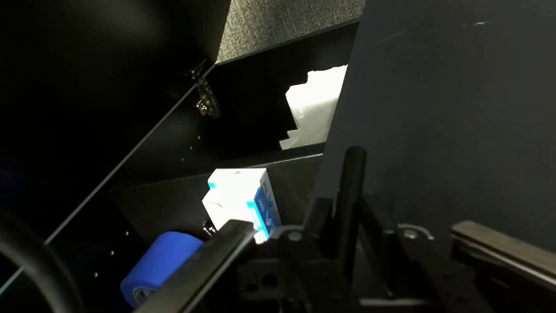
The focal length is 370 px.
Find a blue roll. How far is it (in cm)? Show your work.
Location: (175, 246)
Edges: (124, 296), (186, 234)
Size in the image = √((186 - 124)² + (296 - 234)²) = 88 px
Real size ≈ 10.0 cm
Depth = focal length × real size / size in the image = 370 × 10.0 / 88 = 42.0 cm
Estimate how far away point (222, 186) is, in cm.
35.0
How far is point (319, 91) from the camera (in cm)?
70.8
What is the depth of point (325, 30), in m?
0.671
